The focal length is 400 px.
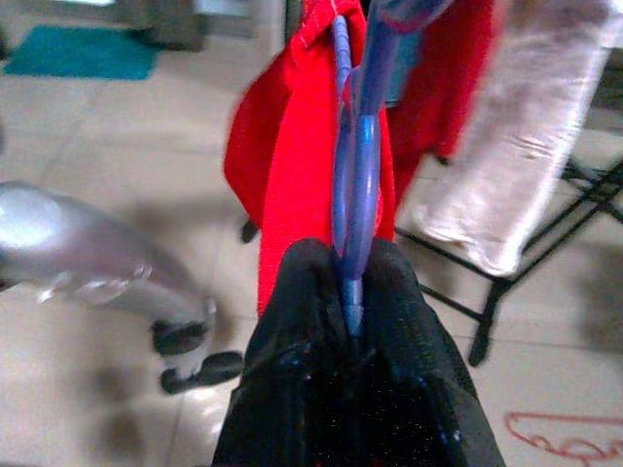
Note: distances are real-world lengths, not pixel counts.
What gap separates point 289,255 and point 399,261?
0.022 meters

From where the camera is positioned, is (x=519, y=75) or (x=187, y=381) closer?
(x=519, y=75)

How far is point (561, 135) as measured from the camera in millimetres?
508

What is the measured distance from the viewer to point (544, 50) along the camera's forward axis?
1.647 ft

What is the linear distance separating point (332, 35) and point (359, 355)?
0.108 m

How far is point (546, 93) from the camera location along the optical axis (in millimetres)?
503

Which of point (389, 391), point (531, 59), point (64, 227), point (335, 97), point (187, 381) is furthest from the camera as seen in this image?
point (187, 381)

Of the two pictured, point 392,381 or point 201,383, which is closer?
point 392,381

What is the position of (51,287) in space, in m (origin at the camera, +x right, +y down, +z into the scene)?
(-0.260, 0.059, 0.396)

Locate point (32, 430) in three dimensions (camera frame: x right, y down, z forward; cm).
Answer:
(-53.3, 38.7, 76.3)

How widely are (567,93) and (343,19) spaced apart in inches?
18.45

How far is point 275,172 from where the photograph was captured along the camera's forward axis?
0.124 metres

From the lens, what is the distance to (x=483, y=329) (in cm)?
96.3

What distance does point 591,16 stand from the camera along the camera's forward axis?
449mm

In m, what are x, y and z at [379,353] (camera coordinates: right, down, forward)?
(0.011, 0.020, 0.063)

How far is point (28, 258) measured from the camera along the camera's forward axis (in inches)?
14.01

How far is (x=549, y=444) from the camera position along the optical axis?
847 millimetres

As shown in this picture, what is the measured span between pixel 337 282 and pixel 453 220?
0.653 metres

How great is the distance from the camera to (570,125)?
0.496 m

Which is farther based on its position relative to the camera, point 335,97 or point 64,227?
point 64,227

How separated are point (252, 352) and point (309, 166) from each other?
0.226 feet

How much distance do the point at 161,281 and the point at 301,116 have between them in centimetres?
43.0

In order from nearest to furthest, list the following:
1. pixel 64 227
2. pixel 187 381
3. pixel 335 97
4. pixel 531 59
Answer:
pixel 335 97 < pixel 64 227 < pixel 531 59 < pixel 187 381
